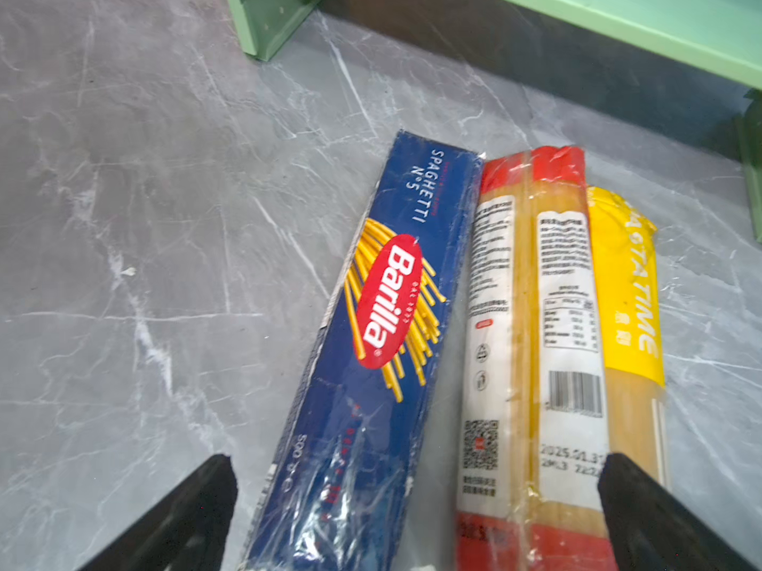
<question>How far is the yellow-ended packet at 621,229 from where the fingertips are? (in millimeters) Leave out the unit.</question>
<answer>246</answer>
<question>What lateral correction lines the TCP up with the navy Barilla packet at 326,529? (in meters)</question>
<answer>left: 0.040</answer>
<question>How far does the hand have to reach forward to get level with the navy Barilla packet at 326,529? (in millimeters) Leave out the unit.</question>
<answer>31</answer>
